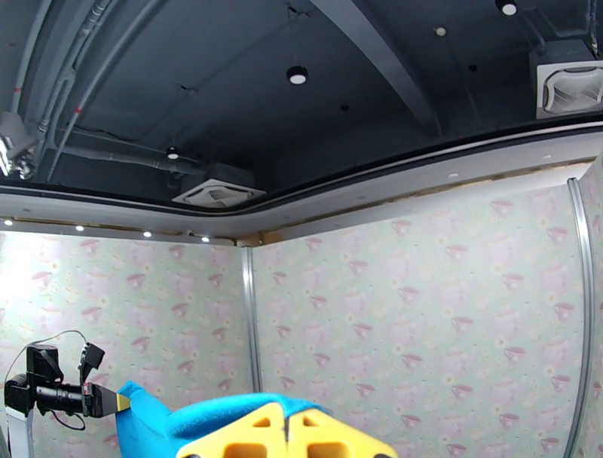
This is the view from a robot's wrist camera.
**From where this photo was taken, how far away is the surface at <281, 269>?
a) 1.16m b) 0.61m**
a) 1.16m

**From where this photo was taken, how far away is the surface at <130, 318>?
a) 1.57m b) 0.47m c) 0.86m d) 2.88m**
c) 0.86m

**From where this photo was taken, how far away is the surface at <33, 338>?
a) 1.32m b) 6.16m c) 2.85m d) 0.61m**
d) 0.61m

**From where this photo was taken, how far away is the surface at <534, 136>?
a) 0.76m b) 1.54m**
b) 1.54m

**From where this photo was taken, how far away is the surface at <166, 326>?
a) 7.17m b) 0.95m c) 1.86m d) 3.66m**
b) 0.95m

